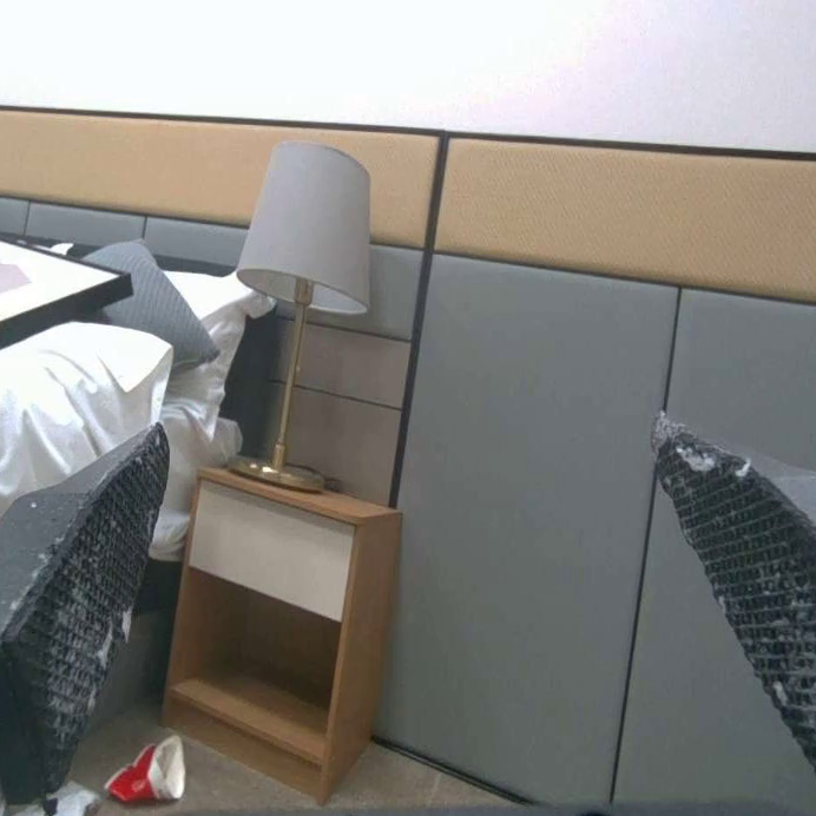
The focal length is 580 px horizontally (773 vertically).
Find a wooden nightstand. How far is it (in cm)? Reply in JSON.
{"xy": [287, 626], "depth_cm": 146.6}
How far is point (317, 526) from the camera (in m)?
1.145
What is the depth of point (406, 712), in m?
1.391
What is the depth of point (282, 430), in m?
1.358
